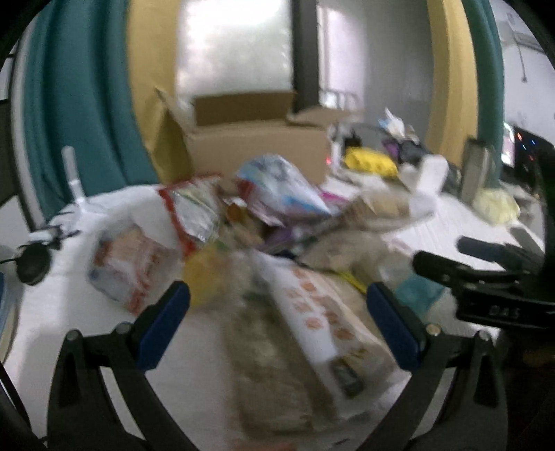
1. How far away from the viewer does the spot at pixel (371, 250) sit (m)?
~0.179 m
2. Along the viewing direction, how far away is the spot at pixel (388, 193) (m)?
~0.170 m
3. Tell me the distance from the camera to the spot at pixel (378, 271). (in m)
~0.168 m
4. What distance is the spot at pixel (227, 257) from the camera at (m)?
~0.183 m
